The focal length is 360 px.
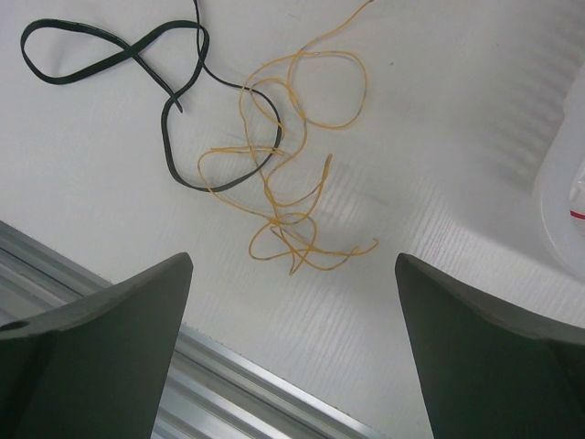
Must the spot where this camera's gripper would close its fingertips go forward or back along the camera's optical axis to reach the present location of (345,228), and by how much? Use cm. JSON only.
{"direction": "forward", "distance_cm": 12.3}

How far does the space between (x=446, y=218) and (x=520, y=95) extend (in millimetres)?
97

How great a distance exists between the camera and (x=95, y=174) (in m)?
0.316

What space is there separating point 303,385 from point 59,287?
9.55 inches

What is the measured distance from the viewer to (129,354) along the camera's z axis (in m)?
0.096

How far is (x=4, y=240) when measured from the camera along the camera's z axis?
34.3 centimetres

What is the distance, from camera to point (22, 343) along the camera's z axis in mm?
60

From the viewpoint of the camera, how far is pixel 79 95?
31.6 cm

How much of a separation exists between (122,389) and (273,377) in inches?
8.56

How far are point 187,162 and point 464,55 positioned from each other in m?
0.225

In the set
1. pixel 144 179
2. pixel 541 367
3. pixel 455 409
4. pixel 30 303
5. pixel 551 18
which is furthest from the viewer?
pixel 30 303

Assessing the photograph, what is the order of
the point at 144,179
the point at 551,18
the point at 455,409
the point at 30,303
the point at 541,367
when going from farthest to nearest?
the point at 30,303 > the point at 144,179 > the point at 551,18 > the point at 455,409 > the point at 541,367

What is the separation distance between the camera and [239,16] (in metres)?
0.283

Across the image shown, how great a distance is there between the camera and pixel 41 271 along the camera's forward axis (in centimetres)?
33.6

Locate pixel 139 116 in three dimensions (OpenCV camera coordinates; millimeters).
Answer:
(-132, -92, 304)

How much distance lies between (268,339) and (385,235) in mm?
126

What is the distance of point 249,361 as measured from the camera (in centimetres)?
29.6

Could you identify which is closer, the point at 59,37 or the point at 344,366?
the point at 344,366

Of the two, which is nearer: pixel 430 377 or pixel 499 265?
pixel 430 377

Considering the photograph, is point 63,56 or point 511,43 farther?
point 63,56

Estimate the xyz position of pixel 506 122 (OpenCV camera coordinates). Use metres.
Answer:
(0.149, -0.071, 0.247)

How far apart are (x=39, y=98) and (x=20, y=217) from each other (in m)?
0.113

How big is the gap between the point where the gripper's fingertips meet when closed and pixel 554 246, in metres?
0.114

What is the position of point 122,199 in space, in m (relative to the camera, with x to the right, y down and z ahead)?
(-0.151, -0.021, 0.312)

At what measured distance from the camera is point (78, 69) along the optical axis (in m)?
0.315

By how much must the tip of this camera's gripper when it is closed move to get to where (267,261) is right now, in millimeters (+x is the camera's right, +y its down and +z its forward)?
(-20, 12, 137)

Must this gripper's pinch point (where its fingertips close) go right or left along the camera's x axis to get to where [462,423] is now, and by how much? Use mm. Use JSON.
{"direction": "right", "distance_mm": 45}
